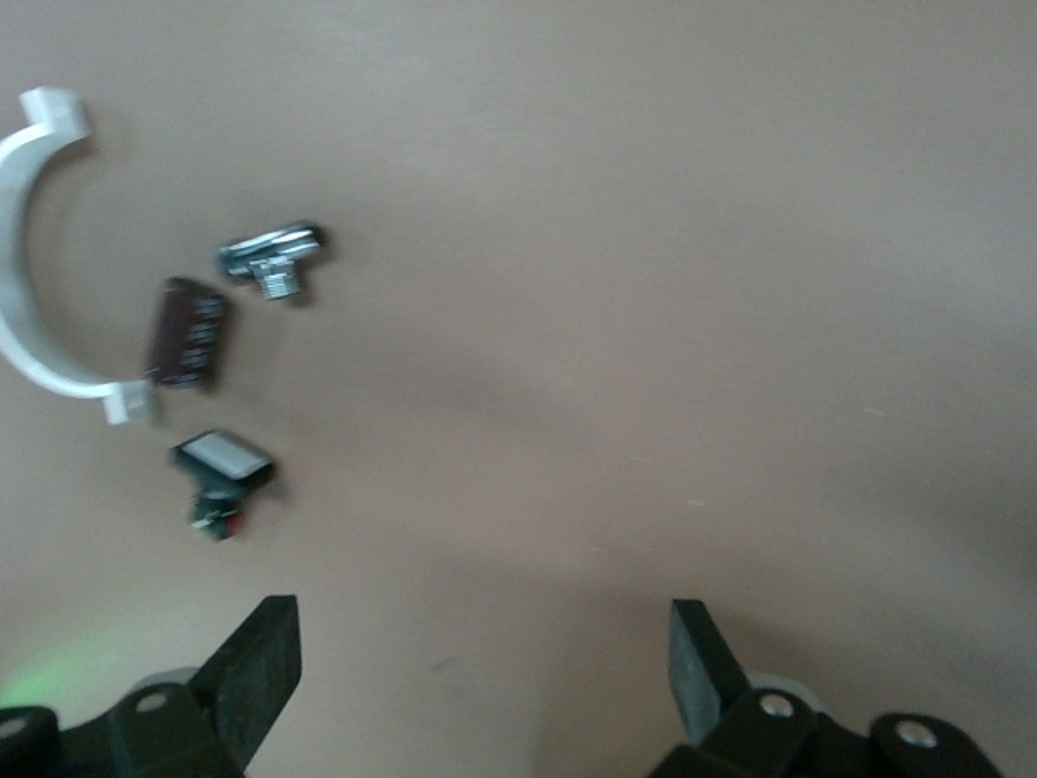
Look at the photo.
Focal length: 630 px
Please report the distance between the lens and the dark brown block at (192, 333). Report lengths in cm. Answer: 36.1 centimeters
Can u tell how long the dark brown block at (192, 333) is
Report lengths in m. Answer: 0.063 meters
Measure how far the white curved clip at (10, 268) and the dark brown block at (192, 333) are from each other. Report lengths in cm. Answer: 15.6 centimeters
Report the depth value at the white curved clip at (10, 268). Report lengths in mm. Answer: 405 millimeters
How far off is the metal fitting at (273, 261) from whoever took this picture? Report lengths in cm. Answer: 34.3 centimeters
